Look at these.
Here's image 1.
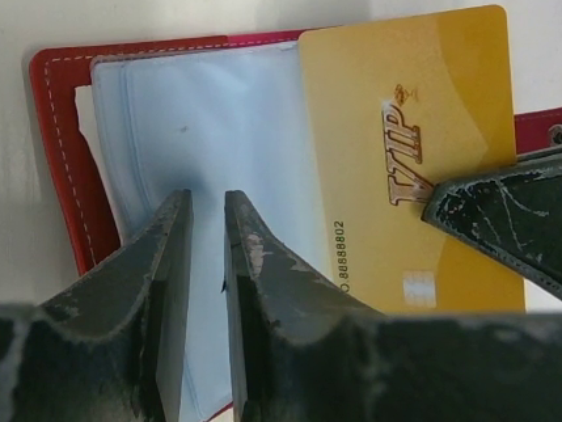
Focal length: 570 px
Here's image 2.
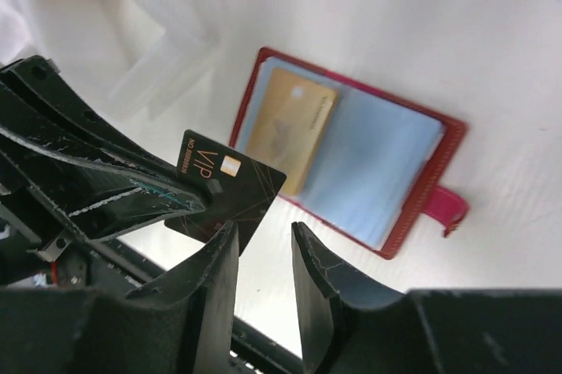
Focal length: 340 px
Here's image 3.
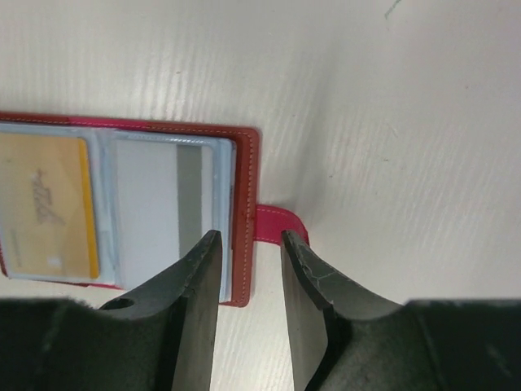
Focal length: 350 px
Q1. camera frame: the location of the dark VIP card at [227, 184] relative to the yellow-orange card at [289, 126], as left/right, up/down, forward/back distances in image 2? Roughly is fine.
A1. 4 cm to the left / 4 cm down / 7 cm back.

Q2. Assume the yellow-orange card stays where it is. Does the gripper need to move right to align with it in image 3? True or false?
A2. False.

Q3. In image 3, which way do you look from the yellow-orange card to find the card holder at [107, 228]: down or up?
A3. Down.

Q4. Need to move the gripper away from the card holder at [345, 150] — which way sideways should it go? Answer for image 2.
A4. Left.

